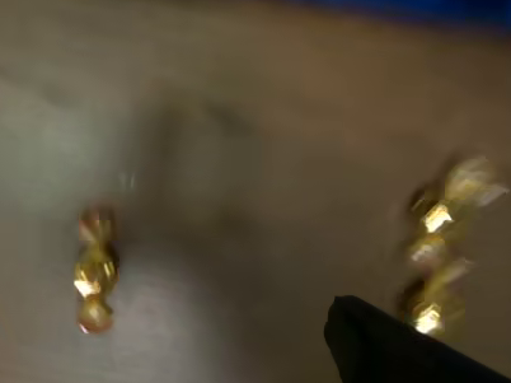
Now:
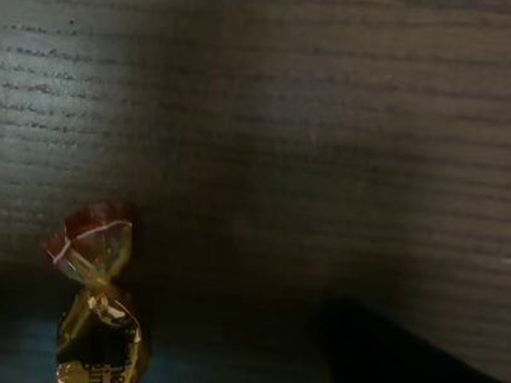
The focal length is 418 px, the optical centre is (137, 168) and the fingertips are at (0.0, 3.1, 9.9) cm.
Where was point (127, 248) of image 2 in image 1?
[109, 222]
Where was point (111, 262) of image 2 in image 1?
[101, 231]
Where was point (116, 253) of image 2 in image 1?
[103, 225]
